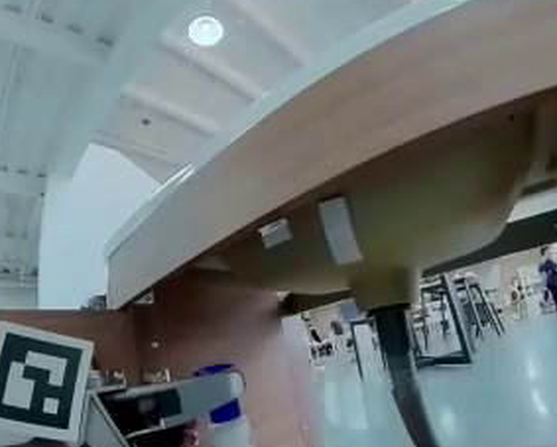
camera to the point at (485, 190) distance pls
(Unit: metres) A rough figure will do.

0.21 m

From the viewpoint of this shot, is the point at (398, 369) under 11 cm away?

no

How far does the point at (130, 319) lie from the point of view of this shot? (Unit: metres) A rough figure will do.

0.34 m

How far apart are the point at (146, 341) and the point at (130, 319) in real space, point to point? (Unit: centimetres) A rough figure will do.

4 cm

